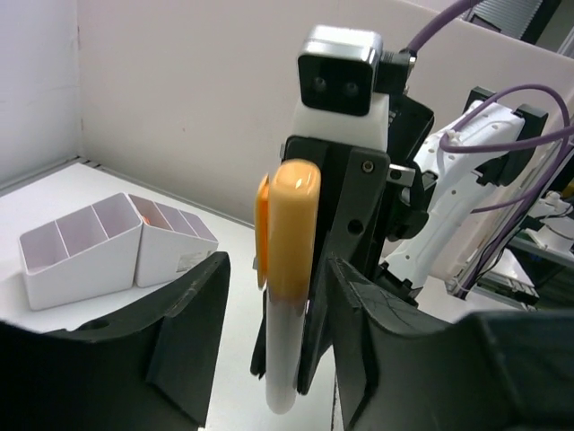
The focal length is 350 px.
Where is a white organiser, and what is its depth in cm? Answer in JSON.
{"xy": [81, 256], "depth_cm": 48.2}
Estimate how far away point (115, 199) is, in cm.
56.1
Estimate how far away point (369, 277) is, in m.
0.213
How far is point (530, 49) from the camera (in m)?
0.643
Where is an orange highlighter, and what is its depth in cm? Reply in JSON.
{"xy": [288, 199], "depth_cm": 9.5}
